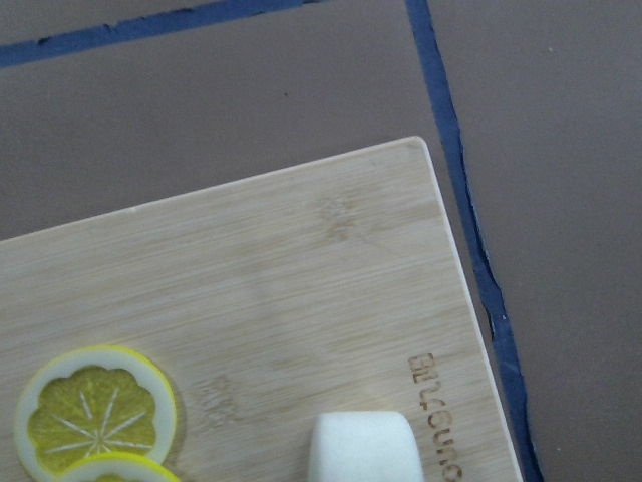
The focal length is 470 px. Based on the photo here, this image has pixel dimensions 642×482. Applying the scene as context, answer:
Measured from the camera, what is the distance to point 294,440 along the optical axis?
0.579 ft

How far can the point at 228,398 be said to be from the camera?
0.18m

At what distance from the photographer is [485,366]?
0.19m

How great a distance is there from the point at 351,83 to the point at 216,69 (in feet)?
0.19

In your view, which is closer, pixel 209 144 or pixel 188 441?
pixel 188 441

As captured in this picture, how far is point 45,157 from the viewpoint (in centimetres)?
19.4

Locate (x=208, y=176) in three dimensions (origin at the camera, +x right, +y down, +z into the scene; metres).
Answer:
(-0.047, -0.028, 0.193)

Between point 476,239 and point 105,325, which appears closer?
point 105,325

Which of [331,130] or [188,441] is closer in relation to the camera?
[188,441]

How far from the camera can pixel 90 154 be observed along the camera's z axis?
0.637 feet

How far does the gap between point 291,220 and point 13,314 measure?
0.364 feet

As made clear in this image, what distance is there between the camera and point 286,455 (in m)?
0.18

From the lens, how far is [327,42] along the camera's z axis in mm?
202

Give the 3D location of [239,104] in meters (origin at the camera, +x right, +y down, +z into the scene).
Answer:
(-0.035, -0.059, 0.199)

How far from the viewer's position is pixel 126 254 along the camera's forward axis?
182 millimetres

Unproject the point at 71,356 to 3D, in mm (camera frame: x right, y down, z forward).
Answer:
(-92, 42, 171)

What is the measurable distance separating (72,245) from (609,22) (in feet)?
0.82

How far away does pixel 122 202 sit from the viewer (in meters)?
0.19

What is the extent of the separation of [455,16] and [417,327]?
0.447 feet

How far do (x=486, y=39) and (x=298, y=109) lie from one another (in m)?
0.09

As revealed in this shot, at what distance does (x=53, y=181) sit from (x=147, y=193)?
0.131 ft
